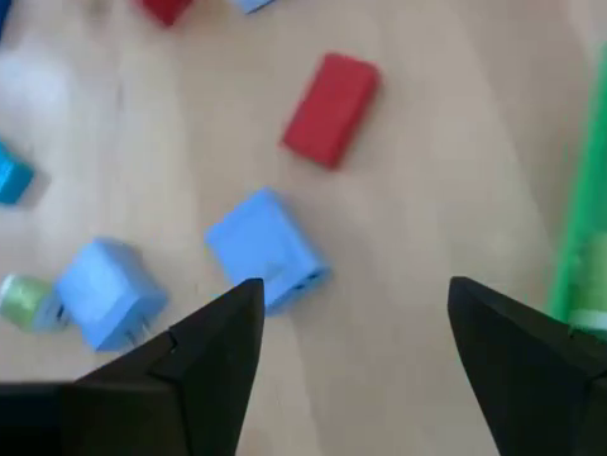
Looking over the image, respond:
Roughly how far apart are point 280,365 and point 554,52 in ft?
0.75

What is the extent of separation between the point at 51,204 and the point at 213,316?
0.955 ft

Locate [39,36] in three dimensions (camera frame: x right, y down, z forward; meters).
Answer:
(-0.226, -0.165, 0.360)

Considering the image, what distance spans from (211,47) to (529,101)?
0.21 metres

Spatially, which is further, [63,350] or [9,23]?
[9,23]

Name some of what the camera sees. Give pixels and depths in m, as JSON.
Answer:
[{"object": "lavender block", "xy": [264, 247], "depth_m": 0.220}, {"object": "red block", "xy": [331, 108], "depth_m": 0.233}]

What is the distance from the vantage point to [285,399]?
0.743 feet

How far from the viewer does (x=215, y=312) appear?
0.08 metres

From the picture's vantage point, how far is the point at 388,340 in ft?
0.70

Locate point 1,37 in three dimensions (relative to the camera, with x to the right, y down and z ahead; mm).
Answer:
(-270, -171, 377)

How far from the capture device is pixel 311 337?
22.8 cm

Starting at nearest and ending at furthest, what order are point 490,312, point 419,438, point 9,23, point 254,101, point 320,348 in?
point 490,312 → point 419,438 → point 320,348 → point 254,101 → point 9,23

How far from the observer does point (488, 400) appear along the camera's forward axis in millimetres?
85

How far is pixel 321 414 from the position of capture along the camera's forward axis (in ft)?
0.72

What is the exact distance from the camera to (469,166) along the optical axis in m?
0.22

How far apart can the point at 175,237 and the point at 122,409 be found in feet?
0.77

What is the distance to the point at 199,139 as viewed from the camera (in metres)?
0.28

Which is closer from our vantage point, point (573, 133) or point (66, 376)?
point (573, 133)
